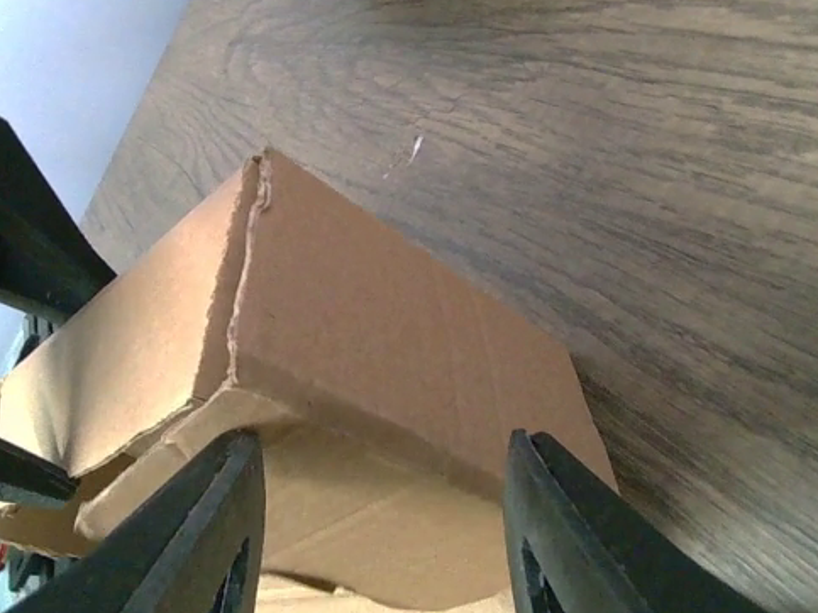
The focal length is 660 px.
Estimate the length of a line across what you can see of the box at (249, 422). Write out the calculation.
Actual span ≈ 12.7 cm
Edge pixels: (82, 310), (498, 590)
Span in pixels = √((498 − 82)² + (590 − 310)²) = 501 px
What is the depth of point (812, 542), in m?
0.113
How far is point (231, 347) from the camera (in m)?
0.090
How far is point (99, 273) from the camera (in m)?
0.186
